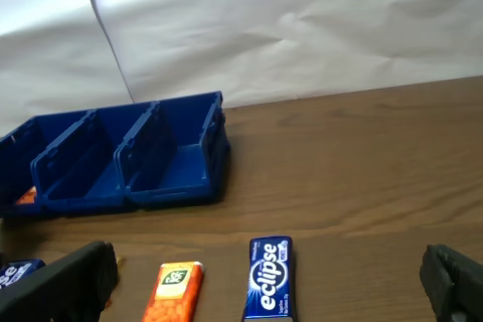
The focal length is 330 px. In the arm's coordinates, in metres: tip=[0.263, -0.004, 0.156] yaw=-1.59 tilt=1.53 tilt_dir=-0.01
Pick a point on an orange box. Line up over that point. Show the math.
Orange box: pixel (174, 290)
Going straight down, the gripper lands: below the picture
Error right in the picture ≈ -0.106 m
Error up in the picture ≈ 0.098 m
Picture right, in the arm's axes = (cos(yaw), sin(yaw)) = (cos(-1.59), sin(-1.59)) = (-0.019, -1.000)
Picture up, in the arm's axes = (-sin(yaw), cos(yaw)) = (1.000, -0.019)
Move = error right × picture right + error up × picture up = -0.106 × (-0.019, -1.000) + 0.098 × (1.000, -0.019) = (0.100, 0.104) m
Goal = tip + move = (0.263, -0.004) + (0.100, 0.104) = (0.363, 0.100) m
Length of the move = √(0.100² + 0.104²) = 0.144 m
Lined up already (within 0.02 m)? 0.144 ≥ 0.02, so no
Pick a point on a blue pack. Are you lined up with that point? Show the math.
Blue pack: pixel (271, 277)
Going straight down, the gripper lands: below the picture
Error right in the picture ≈ -0.024 m
Error up in the picture ≈ 0.097 m
Picture right, in the arm's axes = (cos(yaw), sin(yaw)) = (cos(-1.59), sin(-1.59)) = (-0.019, -1.000)
Picture up, in the arm's axes = (-sin(yaw), cos(yaw)) = (1.000, -0.019)
Move = error right × picture right + error up × picture up = -0.024 × (-0.019, -1.000) + 0.097 × (1.000, -0.019) = (0.097, 0.022) m
Goal = tip + move = (0.263, -0.004) + (0.097, 0.022) = (0.360, 0.018) m
Length of the move = √(0.097² + 0.022²) = 0.099 m
Lined up (within 0.02 m)? 0.099 ≥ 0.02, so no
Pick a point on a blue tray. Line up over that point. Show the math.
Blue tray: pixel (117, 156)
Going straight down, the gripper lands: below the picture
Error right in the picture ≈ -0.190 m
Error up in the picture ≈ 0.228 m
Picture right, in the arm's axes = (cos(yaw), sin(yaw)) = (cos(-1.59), sin(-1.59)) = (-0.019, -1.000)
Picture up, in the arm's axes = (-sin(yaw), cos(yaw)) = (1.000, -0.019)
Move = error right × picture right + error up × picture up = -0.190 × (-0.019, -1.000) + 0.228 × (1.000, -0.019) = (0.232, 0.186) m
Goal = tip + move = (0.263, -0.004) + (0.232, 0.186) = (0.495, 0.182) m
Length of the move = √(0.232² + 0.186²) = 0.297 m
Lined up already (within 0.02 m)? 0.297 ≥ 0.02, so no
